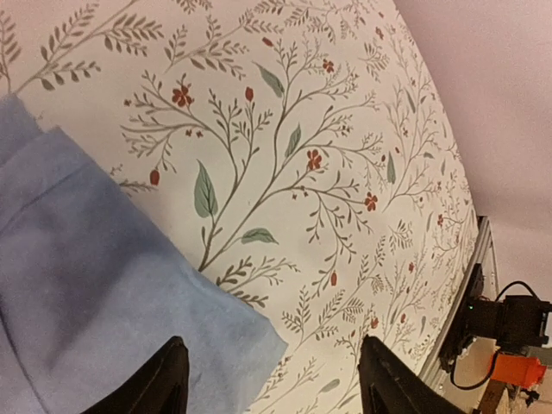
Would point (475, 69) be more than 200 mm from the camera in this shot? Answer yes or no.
yes

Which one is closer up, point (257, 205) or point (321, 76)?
point (257, 205)

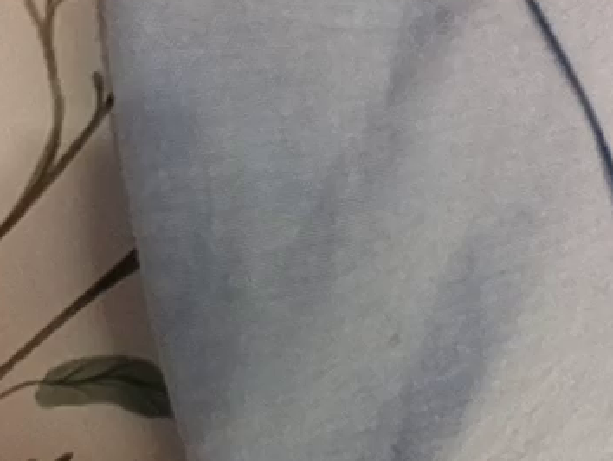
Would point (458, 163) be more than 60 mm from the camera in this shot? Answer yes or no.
yes

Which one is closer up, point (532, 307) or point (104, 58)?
point (104, 58)

